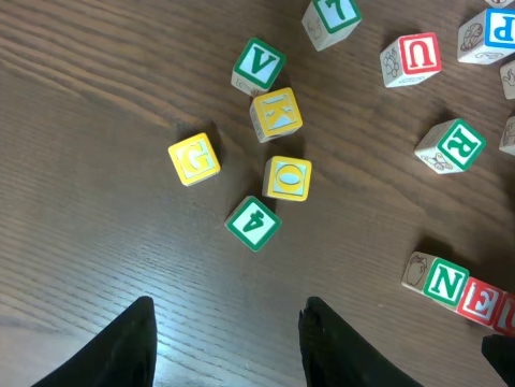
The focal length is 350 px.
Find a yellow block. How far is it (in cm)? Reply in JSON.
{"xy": [193, 156], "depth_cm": 25.2}
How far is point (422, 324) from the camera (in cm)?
28.7
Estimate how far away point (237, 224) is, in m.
0.252
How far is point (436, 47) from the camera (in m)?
0.262
